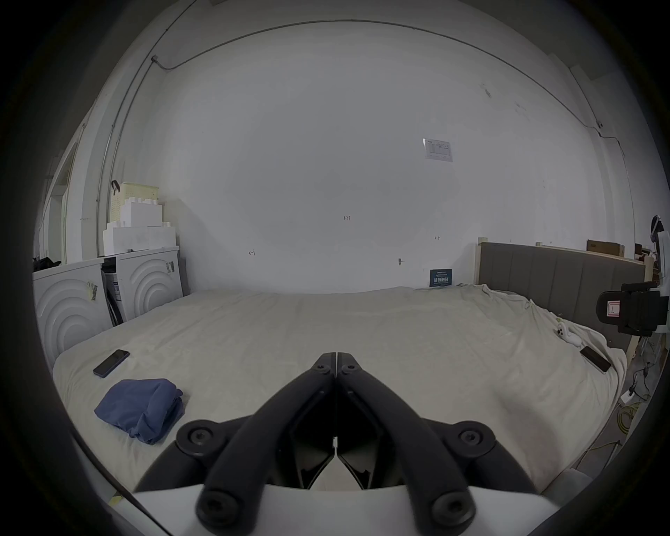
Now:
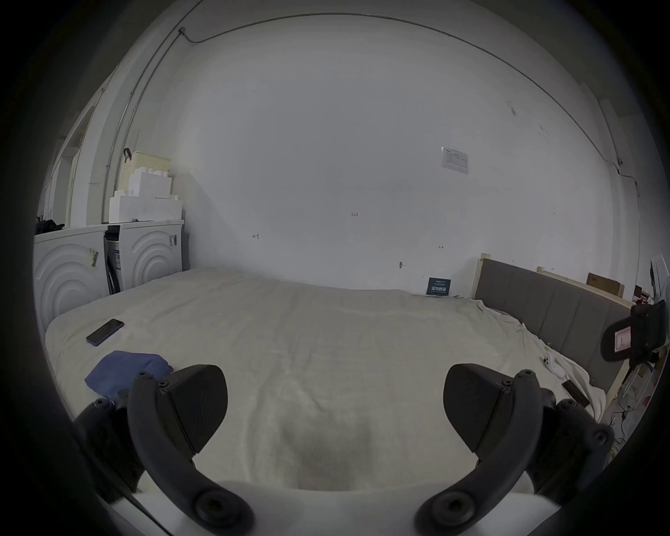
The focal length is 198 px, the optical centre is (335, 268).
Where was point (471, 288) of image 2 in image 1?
[474, 273]
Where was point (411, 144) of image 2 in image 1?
[392, 140]
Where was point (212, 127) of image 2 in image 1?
[195, 151]
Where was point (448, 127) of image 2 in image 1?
[426, 118]
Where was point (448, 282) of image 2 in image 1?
[449, 271]
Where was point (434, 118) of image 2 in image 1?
[411, 111]
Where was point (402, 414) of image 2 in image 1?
[423, 407]
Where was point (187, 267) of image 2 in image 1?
[187, 292]
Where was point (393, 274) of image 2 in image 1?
[393, 272]
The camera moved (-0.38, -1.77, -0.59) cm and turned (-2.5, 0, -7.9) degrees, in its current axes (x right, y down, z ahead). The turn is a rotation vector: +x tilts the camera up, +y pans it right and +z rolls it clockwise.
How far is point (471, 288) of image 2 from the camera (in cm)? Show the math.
Same point in image 1: (474, 273)
Lens distortion: too large to triangulate
Depth by eye ≈ 124.8 cm
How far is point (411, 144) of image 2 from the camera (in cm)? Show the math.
Same point in image 1: (392, 140)
Lens distortion: too large to triangulate
Depth by eye ≈ 108.9 cm
